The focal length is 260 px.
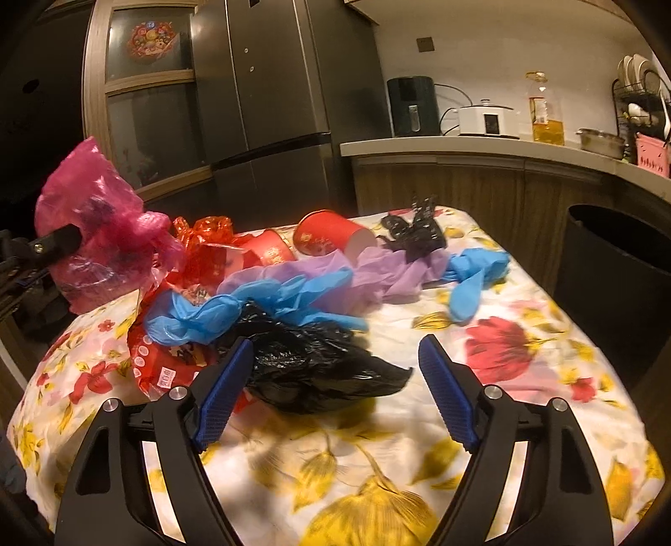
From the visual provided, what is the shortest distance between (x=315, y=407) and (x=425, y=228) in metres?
0.21

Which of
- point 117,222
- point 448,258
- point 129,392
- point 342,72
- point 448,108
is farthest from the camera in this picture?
point 448,108

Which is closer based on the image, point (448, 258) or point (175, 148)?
point (448, 258)

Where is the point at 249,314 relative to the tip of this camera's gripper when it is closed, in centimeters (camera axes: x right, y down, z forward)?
(-5.3, -1.2, 2.5)

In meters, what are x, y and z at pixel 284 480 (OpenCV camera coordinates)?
(-0.029, 0.119, 0.114)

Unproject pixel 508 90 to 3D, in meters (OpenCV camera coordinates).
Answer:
(0.842, -0.884, 0.790)

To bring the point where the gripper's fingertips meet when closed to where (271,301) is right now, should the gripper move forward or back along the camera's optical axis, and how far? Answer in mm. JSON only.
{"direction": "forward", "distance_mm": 32}

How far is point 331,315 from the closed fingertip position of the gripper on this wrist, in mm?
44

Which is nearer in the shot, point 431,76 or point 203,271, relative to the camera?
point 203,271

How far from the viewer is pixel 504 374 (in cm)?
14.6

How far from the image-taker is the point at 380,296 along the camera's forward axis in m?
0.22

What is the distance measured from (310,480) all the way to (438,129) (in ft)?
4.07

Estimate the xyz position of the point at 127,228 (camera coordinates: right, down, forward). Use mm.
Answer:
(-117, -26, 111)

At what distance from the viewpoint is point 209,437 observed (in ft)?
0.20

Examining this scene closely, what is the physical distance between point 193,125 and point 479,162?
1374 millimetres

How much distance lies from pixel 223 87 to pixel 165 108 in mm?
384

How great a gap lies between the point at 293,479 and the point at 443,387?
0.10 meters

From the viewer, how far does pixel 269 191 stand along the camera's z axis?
99.9cm

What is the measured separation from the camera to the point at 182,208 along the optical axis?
3.713 ft

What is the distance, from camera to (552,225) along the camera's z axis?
595 millimetres

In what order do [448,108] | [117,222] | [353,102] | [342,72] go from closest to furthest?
[117,222] → [342,72] → [353,102] → [448,108]

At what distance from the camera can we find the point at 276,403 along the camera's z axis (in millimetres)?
139

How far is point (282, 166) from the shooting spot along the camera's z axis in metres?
0.90

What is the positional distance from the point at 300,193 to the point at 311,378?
882 millimetres

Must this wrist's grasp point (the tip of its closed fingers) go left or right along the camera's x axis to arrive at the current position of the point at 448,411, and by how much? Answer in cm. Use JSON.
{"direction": "right", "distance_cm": 4.0}

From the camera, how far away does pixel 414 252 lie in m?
0.25

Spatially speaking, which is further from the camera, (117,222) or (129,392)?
(129,392)
